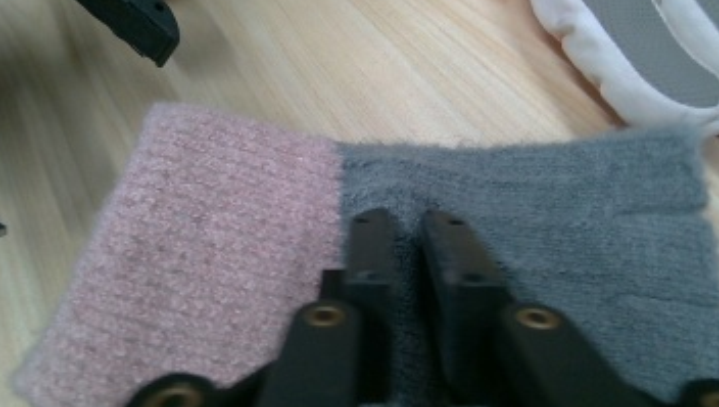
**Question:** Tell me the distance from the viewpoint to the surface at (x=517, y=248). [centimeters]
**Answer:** 10.5 cm.

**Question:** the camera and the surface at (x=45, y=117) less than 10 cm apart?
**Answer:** No.

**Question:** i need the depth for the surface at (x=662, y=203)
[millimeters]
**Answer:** 105 mm.

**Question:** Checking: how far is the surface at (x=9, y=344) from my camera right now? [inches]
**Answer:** 5.7 in.

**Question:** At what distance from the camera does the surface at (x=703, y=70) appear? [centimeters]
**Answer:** 12.5 cm.

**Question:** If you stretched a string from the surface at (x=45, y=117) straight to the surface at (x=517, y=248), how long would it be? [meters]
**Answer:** 0.195 m.

